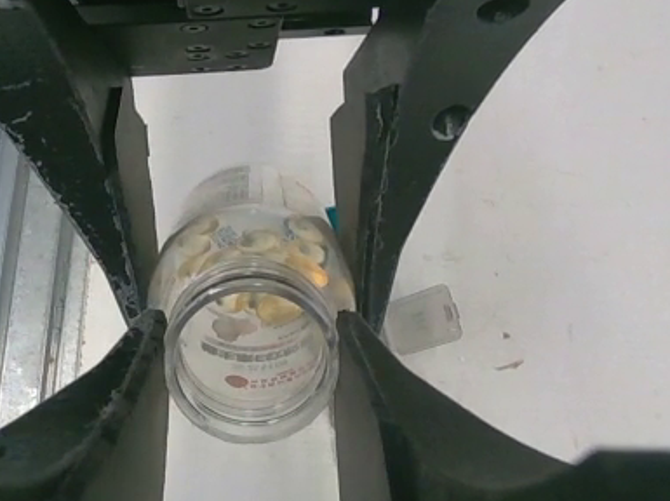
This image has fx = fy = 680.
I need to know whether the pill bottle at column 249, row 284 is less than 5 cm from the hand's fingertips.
yes
